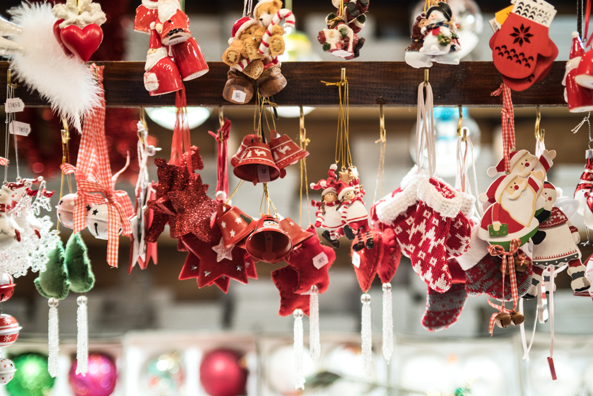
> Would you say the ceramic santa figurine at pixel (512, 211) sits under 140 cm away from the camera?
yes
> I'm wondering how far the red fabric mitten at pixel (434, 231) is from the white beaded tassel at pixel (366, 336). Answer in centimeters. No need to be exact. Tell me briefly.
Around 12 cm, point to point.
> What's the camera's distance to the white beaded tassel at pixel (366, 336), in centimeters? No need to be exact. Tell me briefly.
Roughly 66 cm from the viewpoint.
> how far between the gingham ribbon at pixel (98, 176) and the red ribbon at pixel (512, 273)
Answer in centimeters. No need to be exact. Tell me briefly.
39 cm or so.
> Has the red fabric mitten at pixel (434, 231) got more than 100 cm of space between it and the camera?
no
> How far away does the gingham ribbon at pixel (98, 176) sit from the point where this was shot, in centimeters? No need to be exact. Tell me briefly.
About 66 cm from the camera.
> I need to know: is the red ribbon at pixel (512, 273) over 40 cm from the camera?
yes
